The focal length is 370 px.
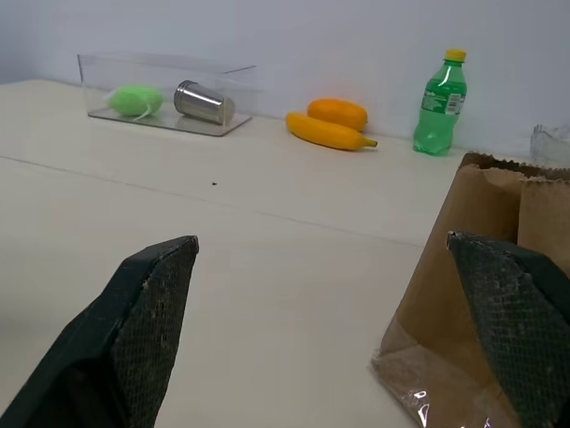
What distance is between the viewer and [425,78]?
0.63m

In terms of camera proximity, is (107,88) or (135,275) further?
(107,88)

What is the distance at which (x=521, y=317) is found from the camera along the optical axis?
0.233 feet

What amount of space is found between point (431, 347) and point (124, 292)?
16.0cm

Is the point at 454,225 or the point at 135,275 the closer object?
the point at 135,275

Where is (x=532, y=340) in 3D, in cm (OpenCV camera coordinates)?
(4.6, 2.4, 6.8)

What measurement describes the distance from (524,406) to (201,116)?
0.60 meters

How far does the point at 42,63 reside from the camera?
31.45 inches

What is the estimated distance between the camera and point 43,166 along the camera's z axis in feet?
1.34

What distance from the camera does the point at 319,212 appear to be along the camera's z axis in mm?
370

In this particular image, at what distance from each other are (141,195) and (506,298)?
1.142ft

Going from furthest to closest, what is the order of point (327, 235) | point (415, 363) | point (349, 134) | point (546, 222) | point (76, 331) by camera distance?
point (349, 134) → point (327, 235) → point (415, 363) → point (546, 222) → point (76, 331)

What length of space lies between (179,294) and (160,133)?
51.0 cm

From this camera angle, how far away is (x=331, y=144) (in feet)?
1.87

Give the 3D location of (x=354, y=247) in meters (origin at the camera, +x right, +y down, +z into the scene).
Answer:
(0.061, 0.029, 0.321)

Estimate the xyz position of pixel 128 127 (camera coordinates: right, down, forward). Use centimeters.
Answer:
(-24.1, -13.4, 56.6)

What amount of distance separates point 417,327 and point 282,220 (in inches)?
7.47

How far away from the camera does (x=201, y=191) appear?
0.39 m

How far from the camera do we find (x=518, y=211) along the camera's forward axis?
4.96 inches

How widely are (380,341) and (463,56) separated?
49.6cm

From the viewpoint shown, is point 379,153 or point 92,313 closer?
point 92,313

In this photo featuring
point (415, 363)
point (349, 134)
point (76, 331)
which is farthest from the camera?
point (349, 134)

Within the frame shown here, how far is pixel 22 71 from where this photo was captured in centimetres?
81.8
